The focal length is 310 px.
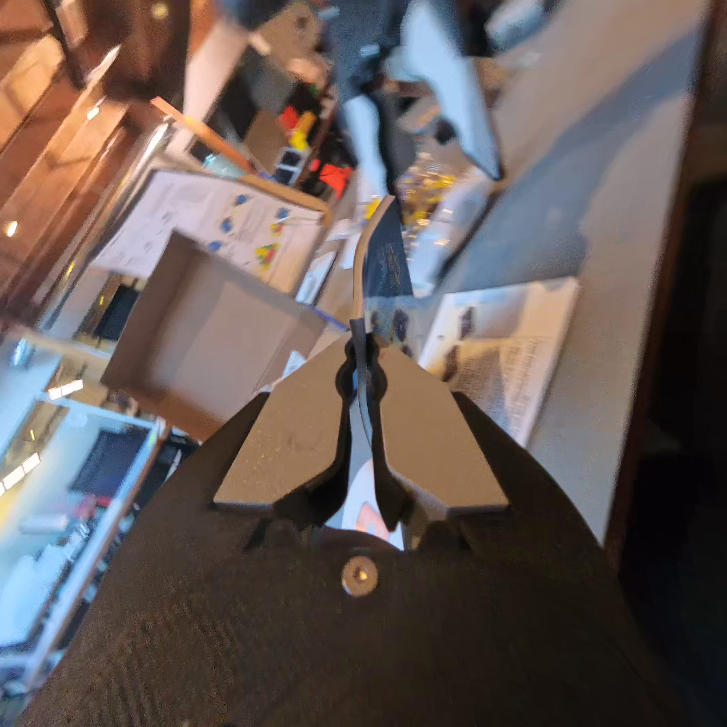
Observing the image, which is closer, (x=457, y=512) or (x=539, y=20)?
(x=457, y=512)

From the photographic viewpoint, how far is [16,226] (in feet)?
14.98

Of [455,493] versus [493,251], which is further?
[493,251]

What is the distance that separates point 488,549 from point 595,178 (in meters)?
0.32

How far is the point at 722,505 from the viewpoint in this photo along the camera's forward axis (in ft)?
0.65

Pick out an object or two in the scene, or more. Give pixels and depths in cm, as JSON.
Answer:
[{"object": "open white booklet", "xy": [500, 354], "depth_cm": 25.4}, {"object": "grey table", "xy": [590, 197], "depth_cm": 25.2}, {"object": "open cardboard box", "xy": [220, 334], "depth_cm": 54.5}, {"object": "thin dark-blue booklet", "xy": [387, 259], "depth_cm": 15.7}]

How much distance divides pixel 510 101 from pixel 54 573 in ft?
16.89

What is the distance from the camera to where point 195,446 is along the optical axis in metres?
1.92

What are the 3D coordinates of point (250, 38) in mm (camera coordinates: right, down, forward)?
(-1785, -5133, 4816)

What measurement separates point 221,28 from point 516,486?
7.65 m

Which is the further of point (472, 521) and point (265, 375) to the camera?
point (265, 375)

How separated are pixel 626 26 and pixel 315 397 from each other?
0.48m

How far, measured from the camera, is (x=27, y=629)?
2.93m

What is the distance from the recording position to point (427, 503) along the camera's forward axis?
6.5 centimetres

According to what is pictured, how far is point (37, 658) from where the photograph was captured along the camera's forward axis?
1489 millimetres

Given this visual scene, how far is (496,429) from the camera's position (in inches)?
3.26

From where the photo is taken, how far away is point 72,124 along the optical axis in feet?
15.31

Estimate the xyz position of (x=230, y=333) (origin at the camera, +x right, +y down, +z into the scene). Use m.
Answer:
(-0.239, -0.055, 0.547)
